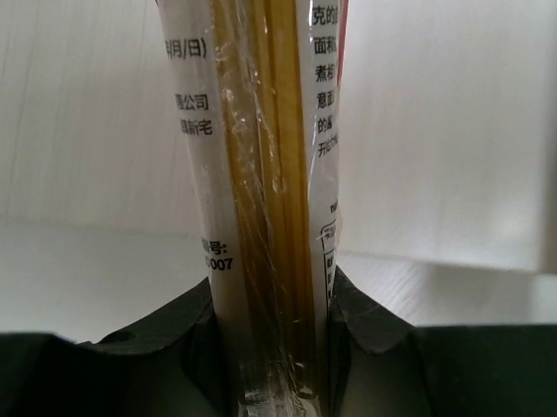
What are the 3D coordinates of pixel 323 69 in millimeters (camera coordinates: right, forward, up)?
(9, 74, 26)

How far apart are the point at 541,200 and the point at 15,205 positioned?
0.230 m

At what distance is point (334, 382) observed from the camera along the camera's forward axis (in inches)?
3.68

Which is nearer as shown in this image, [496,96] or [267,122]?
[267,122]

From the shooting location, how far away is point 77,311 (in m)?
0.224

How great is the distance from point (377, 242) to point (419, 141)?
4.9cm

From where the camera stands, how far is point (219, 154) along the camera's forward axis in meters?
0.076

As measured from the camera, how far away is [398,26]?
0.173 metres

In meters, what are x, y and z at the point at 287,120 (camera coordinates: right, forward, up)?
(0.002, 0.075, 0.017)

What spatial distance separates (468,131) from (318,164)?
0.124 metres

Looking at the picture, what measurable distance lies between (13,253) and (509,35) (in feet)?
0.932

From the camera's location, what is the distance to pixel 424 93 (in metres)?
0.172

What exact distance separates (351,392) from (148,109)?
0.140 meters

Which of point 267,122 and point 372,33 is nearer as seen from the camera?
point 267,122

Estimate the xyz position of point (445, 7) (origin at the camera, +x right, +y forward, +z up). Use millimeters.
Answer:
(77, 175, 92)

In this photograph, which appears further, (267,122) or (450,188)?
(450,188)

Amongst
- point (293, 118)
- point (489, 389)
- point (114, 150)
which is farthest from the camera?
point (114, 150)

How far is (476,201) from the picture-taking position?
17.0cm

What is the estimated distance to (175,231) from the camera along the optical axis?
164 millimetres

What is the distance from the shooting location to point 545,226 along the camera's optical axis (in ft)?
0.560

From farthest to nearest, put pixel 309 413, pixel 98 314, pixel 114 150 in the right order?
pixel 98 314
pixel 114 150
pixel 309 413

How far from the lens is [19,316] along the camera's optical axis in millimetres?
222

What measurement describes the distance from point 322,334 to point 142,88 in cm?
13.0
